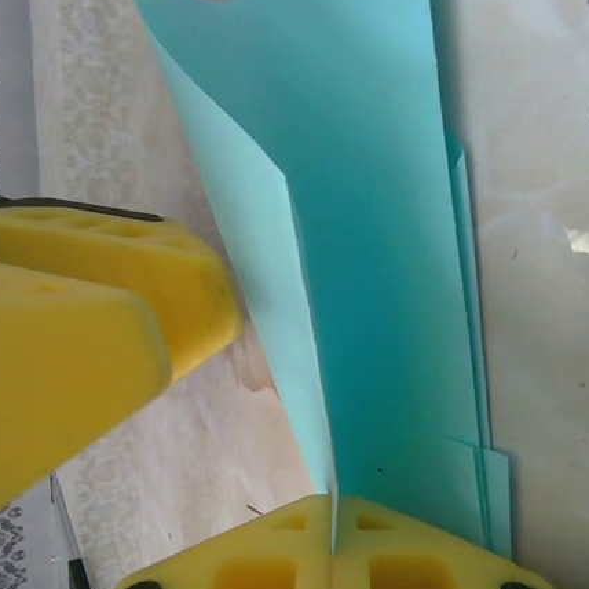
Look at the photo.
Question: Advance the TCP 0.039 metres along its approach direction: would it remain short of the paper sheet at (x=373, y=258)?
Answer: nope

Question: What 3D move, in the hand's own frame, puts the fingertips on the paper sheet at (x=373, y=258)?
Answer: right 0.006 metres, up 0.042 metres, forward 0.016 metres

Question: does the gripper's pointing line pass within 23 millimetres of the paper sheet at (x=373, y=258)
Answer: nope

